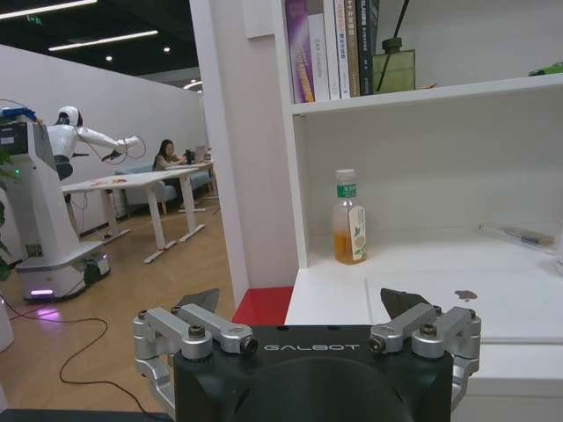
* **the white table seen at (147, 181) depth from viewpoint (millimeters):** 3223
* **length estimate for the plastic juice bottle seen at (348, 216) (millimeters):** 204
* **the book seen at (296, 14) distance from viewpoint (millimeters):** 682
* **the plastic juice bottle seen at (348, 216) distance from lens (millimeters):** 722
